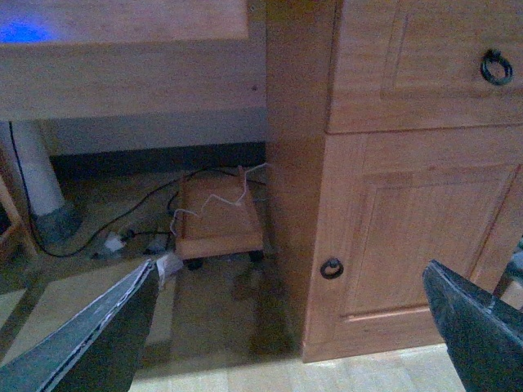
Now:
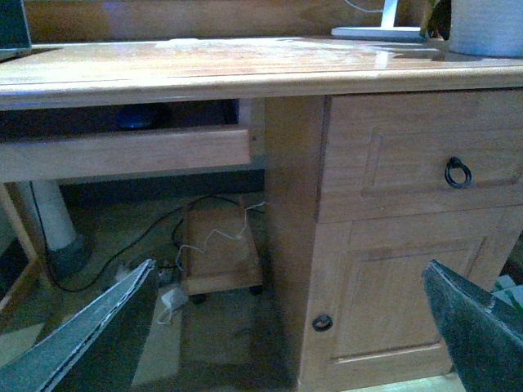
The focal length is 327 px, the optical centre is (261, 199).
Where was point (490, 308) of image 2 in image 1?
on the gripper
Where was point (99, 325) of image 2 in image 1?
on the gripper
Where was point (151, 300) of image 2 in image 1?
on the gripper
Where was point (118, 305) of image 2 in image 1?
on the gripper
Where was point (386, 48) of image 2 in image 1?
hidden
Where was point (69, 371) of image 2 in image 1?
on the gripper
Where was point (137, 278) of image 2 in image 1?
on the gripper
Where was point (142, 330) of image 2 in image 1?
on the gripper
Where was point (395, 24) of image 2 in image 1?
hidden
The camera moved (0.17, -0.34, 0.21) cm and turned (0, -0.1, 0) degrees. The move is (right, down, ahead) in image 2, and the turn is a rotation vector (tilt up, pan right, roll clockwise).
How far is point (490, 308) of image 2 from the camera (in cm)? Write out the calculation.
Match in image 1: it moves with the camera, so can't triangulate
Estimated depth ≈ 7.7 cm
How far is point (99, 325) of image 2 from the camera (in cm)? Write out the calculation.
Match in image 1: it moves with the camera, so can't triangulate
Estimated depth ≈ 7.1 cm
